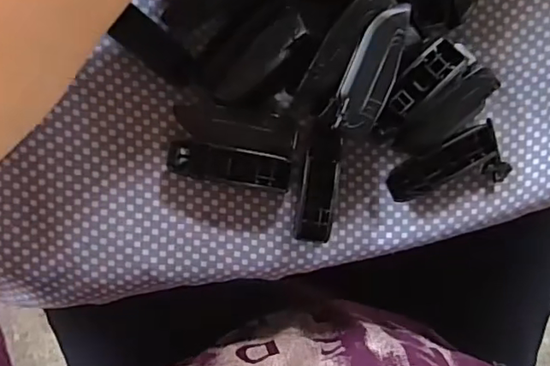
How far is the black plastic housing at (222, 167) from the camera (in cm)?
26.3
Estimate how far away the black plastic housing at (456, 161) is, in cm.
27.1
